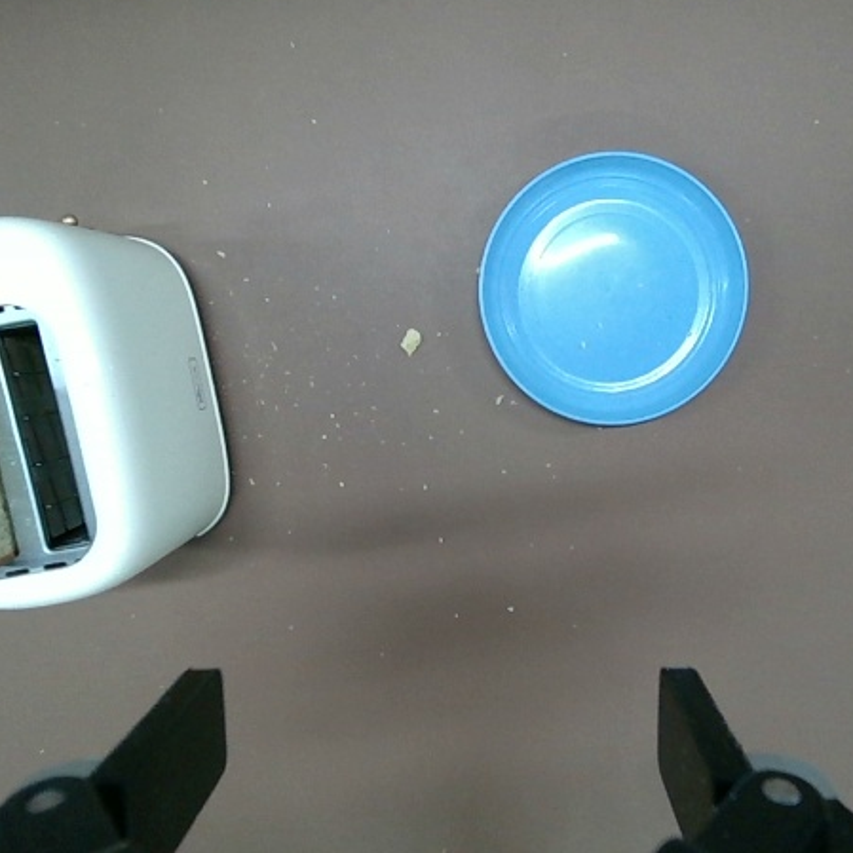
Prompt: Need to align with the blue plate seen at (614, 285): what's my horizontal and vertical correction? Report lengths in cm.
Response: right 10.3 centimetres, up 11.7 centimetres

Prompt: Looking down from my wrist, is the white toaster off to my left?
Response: yes

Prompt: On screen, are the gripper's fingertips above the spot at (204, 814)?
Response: yes

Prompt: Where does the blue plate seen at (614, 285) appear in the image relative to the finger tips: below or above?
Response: above

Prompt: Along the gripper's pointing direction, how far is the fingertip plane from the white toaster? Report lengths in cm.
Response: 27.1 centimetres

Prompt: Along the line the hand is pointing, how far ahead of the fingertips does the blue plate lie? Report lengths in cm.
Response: 40.2 centimetres

